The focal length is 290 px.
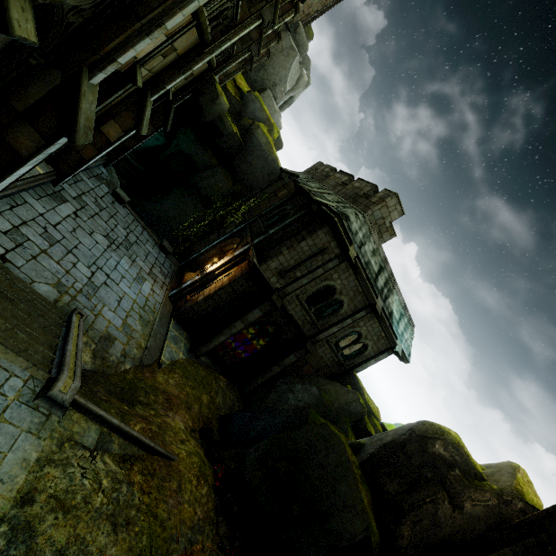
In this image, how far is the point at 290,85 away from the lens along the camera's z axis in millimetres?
31007

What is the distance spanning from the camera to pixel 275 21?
11.0m

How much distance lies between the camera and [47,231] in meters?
10.9

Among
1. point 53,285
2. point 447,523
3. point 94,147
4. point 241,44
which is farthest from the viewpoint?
point 241,44

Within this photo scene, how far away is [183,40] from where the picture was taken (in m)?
9.81

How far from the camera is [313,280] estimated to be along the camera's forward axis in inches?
578

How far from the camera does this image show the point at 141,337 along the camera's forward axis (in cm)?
1240

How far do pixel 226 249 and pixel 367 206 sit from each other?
9.05 meters

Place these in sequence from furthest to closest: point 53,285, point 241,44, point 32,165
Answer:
point 241,44, point 53,285, point 32,165

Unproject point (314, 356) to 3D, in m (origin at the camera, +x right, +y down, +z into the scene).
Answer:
(2.19, 4.72, 17.18)

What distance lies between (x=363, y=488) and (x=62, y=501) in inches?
297

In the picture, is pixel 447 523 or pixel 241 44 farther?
pixel 241 44

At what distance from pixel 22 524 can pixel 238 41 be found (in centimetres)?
2039

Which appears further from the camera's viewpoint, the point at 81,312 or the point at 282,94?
the point at 282,94

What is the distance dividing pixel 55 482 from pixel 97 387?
4352 mm

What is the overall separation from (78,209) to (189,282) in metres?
6.12

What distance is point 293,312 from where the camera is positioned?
1545 centimetres

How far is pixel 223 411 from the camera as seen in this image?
1340cm

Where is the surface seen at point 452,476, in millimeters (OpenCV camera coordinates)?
(5332, 6046, 8672)

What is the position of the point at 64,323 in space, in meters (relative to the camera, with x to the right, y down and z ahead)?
(-6.49, 1.39, 8.81)

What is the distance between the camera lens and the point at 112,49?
627 centimetres

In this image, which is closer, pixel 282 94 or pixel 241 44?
pixel 241 44

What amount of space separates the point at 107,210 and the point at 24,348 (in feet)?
37.3
